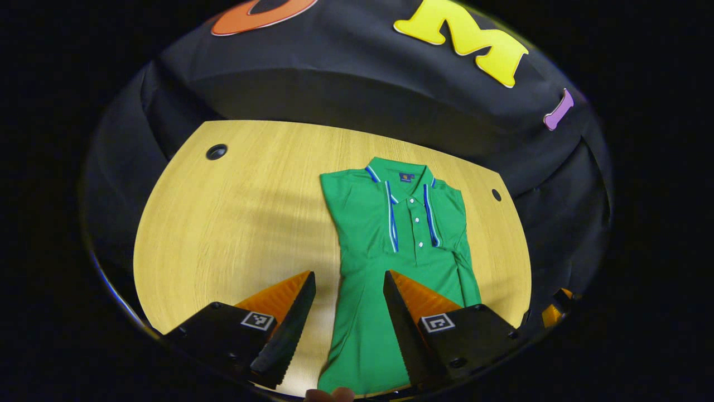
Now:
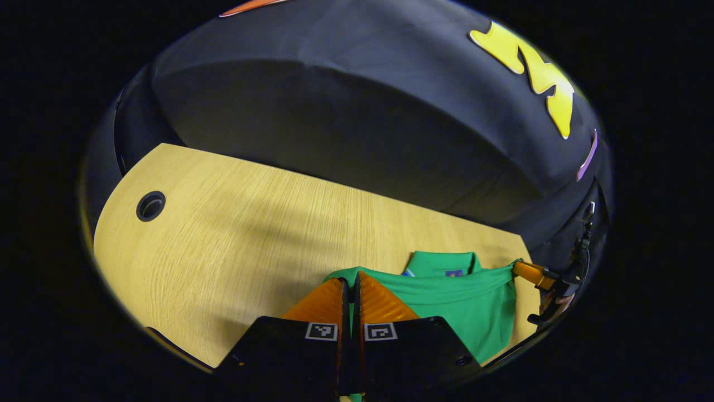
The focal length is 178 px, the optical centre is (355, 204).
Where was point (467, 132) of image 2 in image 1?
[401, 89]
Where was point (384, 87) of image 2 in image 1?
[342, 74]
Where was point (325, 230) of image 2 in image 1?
[321, 151]
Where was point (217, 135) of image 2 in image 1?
[252, 109]
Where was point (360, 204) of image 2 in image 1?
[343, 138]
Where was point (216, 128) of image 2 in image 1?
[251, 105]
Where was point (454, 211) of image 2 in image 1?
[416, 143]
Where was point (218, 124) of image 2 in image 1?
[252, 103]
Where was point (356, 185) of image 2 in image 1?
[340, 128]
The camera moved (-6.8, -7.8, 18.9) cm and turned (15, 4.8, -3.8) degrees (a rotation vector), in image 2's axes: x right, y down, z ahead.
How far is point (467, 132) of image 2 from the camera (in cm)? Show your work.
In image 1: (401, 89)
Lens distortion: too large to triangulate
Depth ≈ 19.7 cm
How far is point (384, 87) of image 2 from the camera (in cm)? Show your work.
In image 1: (342, 74)
Lens distortion: too large to triangulate
Depth ≈ 16.1 cm
